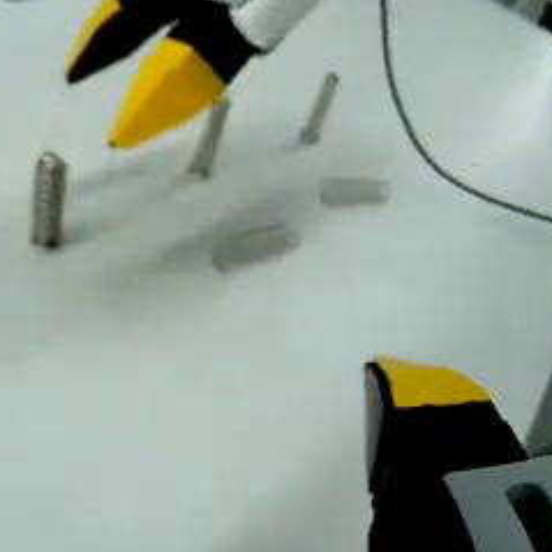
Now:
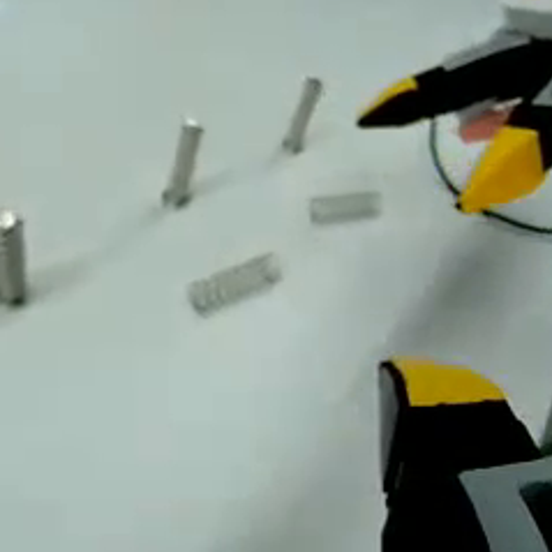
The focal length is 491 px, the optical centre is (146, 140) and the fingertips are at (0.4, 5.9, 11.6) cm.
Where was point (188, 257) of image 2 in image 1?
[211, 221]
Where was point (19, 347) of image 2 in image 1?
[51, 287]
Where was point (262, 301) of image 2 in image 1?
[277, 266]
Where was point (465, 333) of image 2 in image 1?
[466, 321]
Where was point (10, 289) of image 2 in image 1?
[46, 232]
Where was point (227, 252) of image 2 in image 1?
[246, 221]
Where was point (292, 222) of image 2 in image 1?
[306, 201]
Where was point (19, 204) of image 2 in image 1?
[61, 151]
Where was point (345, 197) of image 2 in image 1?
[355, 182]
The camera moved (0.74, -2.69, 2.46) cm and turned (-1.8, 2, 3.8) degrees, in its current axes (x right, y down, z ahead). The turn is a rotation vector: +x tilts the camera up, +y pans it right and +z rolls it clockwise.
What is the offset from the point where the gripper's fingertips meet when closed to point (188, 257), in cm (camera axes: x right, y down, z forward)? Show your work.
In image 1: (211, 221)
Lens distortion: small
Without the rotation = (211, 221) rotated by (1.8, -2, -3.8) degrees = (198, 201)
Parallax in y = 201 - 257 = -56 px
Pixels from centre = 201 - 140 = 61 px
Depth = (focal length * move down - pixels from centre * move ahead) / parallax = (491 * (-2.69) - 61 * 2.46) / (-56) = (-1320.79 - 150.06) / (-56) = -1470.85 / (-56) = 26.3 cm
Right of the camera ≈ 2.3 cm
Down from the camera ≈ 6.4 cm
Offset = (right, down, depth) - fingertips = (2.3, 6.4, 26.3) - (0.4, 5.9, 11.6) = (1.9, 0.5, 14.7) cm
Between the fingers? no
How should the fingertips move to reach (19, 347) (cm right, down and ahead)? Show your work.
In image 1: (51, 287)
Lens distortion: too large to triangulate
Estimated depth ≈ 20.8 cm
Right of the camera ≈ -5.9 cm
Down from the camera ≈ 9.6 cm
Offset = (right, down, depth) - fingertips = (-5.9, 9.6, 20.8) - (0.4, 5.9, 11.6) = (-6.3, 3.7, 9.2) cm
Between the fingers? no
